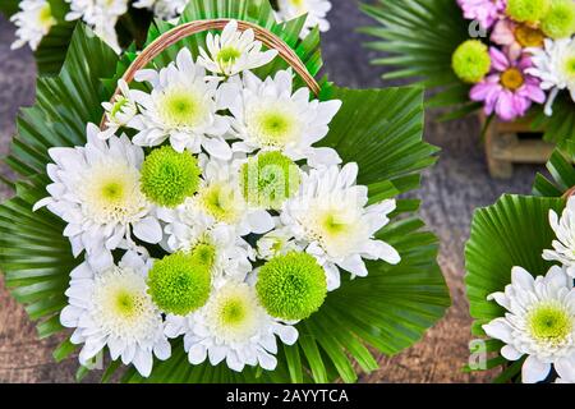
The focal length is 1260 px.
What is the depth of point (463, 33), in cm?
137.5
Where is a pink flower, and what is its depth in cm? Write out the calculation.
Pixel: (509, 87)
Edge pixels: (509, 56), (509, 120)
Size in the image = 120 − 56 = 64 px
Actual size ≈ 6.8 cm
Depth = focal length × actual size ÷ size in the image = 1260 × 6.8 ÷ 64 = 133.9 cm
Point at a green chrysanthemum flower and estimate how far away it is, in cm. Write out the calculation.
Pixel: (291, 286)
Edge pixels: (258, 297), (325, 276)
Size in the image = √((325 − 258)² + (297 − 276)²) = 70 px
Actual size ≈ 5.1 cm
Depth = focal length × actual size ÷ size in the image = 1260 × 5.1 ÷ 70 = 91.8 cm
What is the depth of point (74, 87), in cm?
101.1
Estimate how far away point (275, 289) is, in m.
0.925
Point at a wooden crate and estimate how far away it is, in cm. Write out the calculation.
Pixel: (513, 146)
Edge pixels: (486, 143), (552, 151)
Size in the image = √((552 − 486)² + (151 − 143)²) = 66 px
Actual size ≈ 7.8 cm
Depth = focal length × actual size ÷ size in the image = 1260 × 7.8 ÷ 66 = 148.9 cm
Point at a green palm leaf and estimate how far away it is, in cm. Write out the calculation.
Pixel: (505, 252)
Edge pixels: (487, 367), (521, 197)
Size in the image = √((521 − 487)² + (367 − 197)²) = 173 px
Actual size ≈ 13.7 cm
Depth = focal length × actual size ÷ size in the image = 1260 × 13.7 ÷ 173 = 99.8 cm
